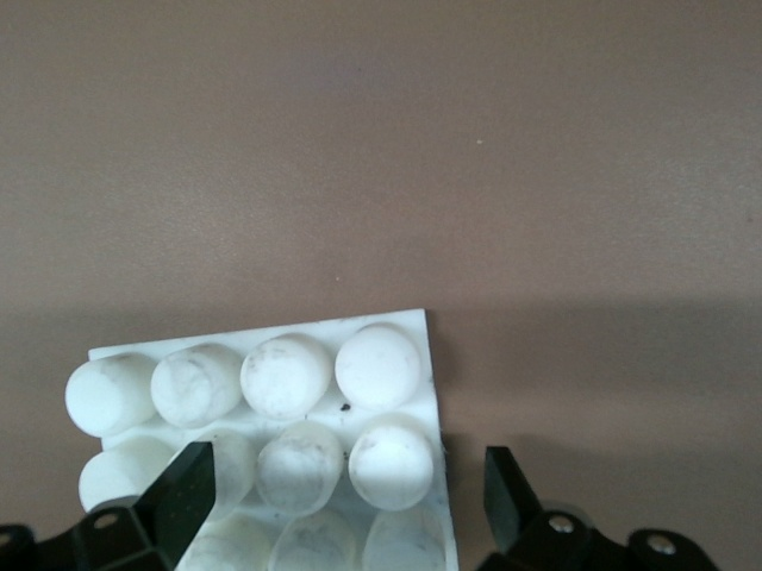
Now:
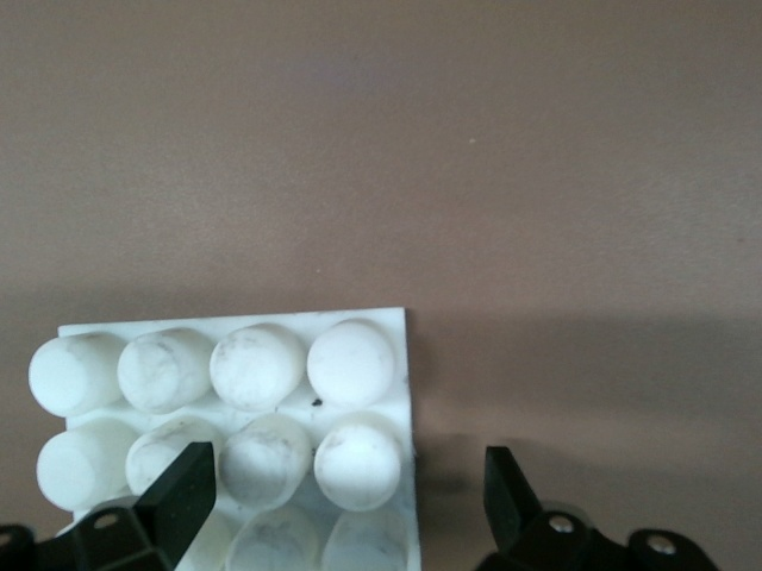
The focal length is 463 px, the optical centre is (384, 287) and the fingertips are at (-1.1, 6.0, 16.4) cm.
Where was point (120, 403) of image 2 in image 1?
[155, 421]
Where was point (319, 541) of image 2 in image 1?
[358, 542]
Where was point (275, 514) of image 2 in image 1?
[313, 518]
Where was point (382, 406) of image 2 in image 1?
[411, 406]
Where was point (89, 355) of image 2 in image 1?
[123, 375]
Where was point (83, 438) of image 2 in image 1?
[121, 457]
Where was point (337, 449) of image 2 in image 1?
[370, 451]
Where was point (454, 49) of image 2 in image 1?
[455, 53]
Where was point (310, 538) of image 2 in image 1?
[348, 539]
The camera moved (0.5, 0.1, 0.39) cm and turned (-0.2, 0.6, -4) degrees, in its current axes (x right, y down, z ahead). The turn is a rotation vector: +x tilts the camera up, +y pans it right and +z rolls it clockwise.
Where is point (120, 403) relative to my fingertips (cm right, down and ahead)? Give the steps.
In image 1: (155, 421)
Lens distortion: small
Corrected for the turn = (155, 421) rotated by (0.2, -0.6, 4) degrees = (140, 403)
Shift in x = 140 - 120 = 20 px
Pixels from centre = 140 - 384 = -244 px
Depth = (focal length * move right - pixels from centre * move ahead) / shift = (463 * 0.5 - (-244) * 0.39) / 20 = (231.5 - (-95.16)) / 20 = 326.66 / 20 = 16.3 cm
Right of the camera = (x - centre x) * depth / focal length = (120 - 384) * 16.3 / 463 = -9.3 cm
Down from the camera = (y - centre y) * depth / focal length = (403 - 287) * 16.3 / 463 = 4.1 cm
From the fingertips = (right, down, depth) - fingertips = (-9.3, 4.1, 16.3) - (-1.1, 6.0, 16.4) = (-8.2, -1.9, -0.1) cm
Between the fingers? no
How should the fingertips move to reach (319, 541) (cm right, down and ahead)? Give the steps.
In image 1: (358, 542)
Lens distortion: small
Corrected for the turn = (358, 542) rotated by (0.2, -0.6, 4) degrees = (336, 538)
Shift in x = 336 - 319 = 17 px
Pixels from centre = 336 - 384 = -48 px
Depth = (focal length * move right - pixels from centre * move ahead) / shift = (463 * 0.5 - (-48) * 0.39) / 17 = (231.5 - (-18.72)) / 17 = 250.22 / 17 = 14.7 cm
Right of the camera = (x - centre x) * depth / focal length = (319 - 384) * 14.7 / 463 = -2.1 cm
Down from the camera = (y - centre y) * depth / focal length = (541 - 287) * 14.7 / 463 = 8.1 cm
From the fingertips = (right, down, depth) - fingertips = (-2.1, 8.1, 14.7) - (-1.1, 6.0, 16.4) = (-1.0, 2.1, -1.7) cm
Between the fingers? no
